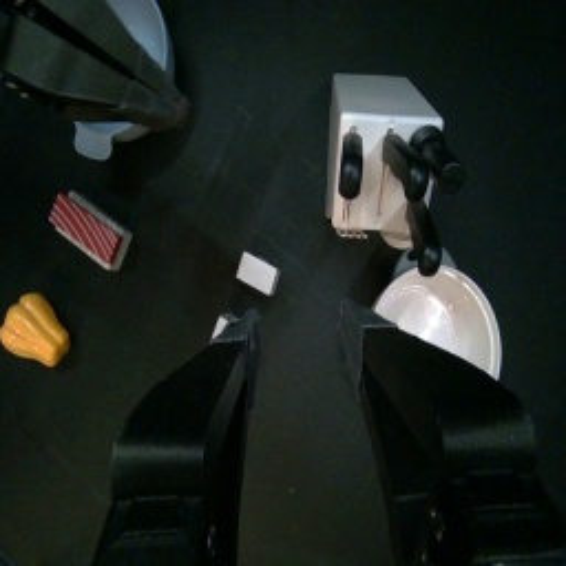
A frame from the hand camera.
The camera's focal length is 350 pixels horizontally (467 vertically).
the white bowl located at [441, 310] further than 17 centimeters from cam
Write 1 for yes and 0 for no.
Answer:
1
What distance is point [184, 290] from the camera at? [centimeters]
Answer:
37.0
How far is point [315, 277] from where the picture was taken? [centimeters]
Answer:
35.7
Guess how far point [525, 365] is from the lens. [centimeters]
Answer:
33.6
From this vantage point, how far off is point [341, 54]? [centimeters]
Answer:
35.9
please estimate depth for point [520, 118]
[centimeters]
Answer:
34.2
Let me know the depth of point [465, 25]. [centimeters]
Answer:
34.8
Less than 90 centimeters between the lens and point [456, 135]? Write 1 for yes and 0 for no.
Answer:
1
